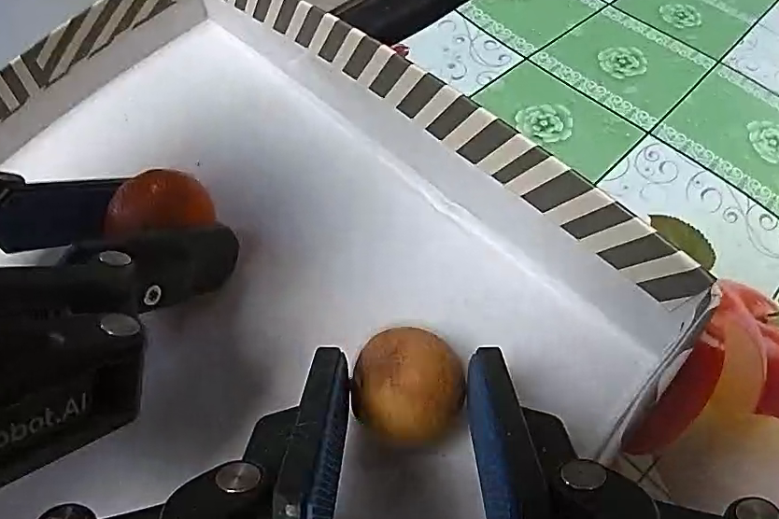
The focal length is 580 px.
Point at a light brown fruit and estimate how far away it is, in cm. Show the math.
Position in the image: (408, 385)
Endpoints: (409, 327), (409, 448)
Size in pixels = 448 - 327 = 121 px
True size: about 2.5 cm
Distance from the camera = focal length * true size / size in pixels = 580 * 2.5 / 121 = 12.0 cm
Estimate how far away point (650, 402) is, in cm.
10.4
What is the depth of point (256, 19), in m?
0.200
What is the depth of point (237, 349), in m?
0.148
